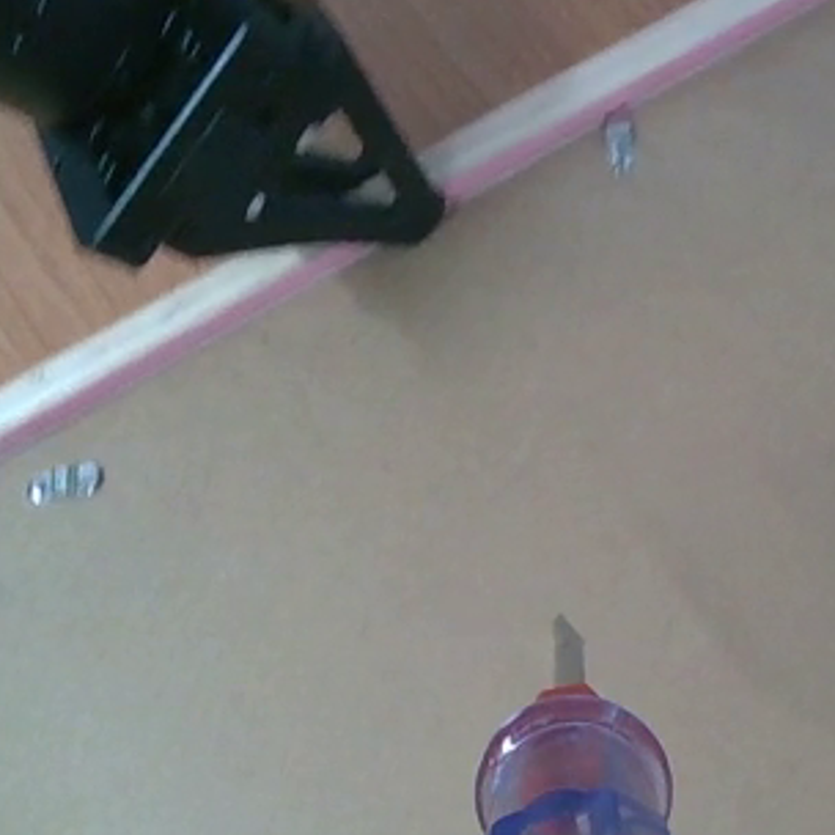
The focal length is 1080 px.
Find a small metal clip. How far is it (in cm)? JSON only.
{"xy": [78, 476], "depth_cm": 31.7}
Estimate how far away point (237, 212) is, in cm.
25.3
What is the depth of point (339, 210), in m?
0.29
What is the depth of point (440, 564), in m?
0.29
